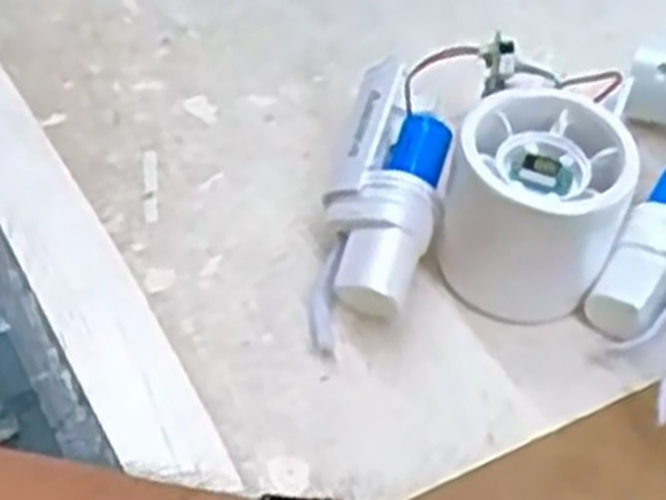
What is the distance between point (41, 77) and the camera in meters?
0.456

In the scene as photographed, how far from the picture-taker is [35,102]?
45.0cm

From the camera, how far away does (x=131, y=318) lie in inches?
15.25

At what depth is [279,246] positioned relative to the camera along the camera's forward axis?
404mm

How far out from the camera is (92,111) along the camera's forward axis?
0.450 metres

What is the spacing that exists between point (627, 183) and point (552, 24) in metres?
0.161

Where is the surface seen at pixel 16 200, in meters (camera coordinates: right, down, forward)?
(-0.112, -0.018, 0.418)

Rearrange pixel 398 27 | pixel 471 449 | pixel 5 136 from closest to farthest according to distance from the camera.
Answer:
pixel 471 449
pixel 5 136
pixel 398 27

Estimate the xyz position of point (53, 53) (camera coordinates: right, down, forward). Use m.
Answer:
(-0.110, -0.077, 0.464)

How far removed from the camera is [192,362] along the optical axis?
0.376 meters

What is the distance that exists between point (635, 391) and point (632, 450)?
0.94 inches

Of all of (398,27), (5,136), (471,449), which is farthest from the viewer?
(398,27)

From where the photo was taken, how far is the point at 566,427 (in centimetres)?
36.5

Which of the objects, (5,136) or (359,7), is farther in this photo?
(359,7)

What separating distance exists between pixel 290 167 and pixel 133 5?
0.117 metres

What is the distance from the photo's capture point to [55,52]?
466 millimetres

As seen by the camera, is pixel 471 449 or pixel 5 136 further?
pixel 5 136

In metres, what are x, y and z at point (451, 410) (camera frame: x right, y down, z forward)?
(0.037, 0.050, 0.367)

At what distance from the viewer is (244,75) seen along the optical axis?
466mm

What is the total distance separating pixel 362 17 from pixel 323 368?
18.1 centimetres

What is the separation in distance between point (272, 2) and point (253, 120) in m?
0.067

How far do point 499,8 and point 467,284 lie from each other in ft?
0.541

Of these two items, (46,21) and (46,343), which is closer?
(46,343)
